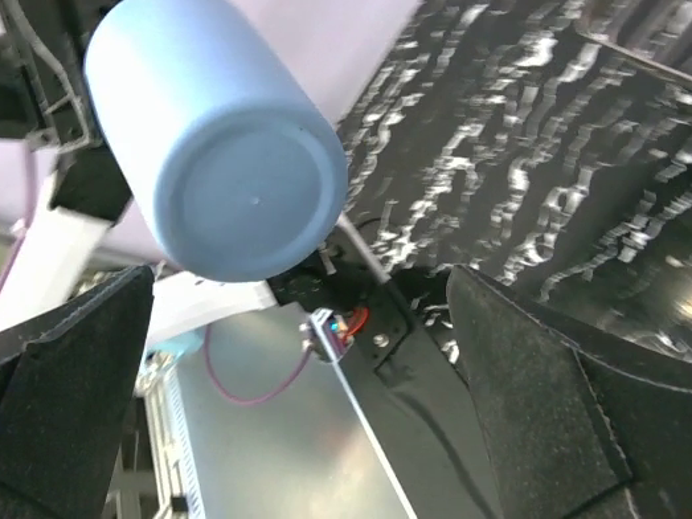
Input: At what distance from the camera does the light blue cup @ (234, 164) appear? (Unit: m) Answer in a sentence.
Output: The light blue cup @ (234, 164) lies at roughly 0.144 metres from the camera.
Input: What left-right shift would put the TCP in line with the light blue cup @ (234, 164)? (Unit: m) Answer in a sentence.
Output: The left/right gap between the gripper fingers and the light blue cup @ (234, 164) measures 0.018 metres left.
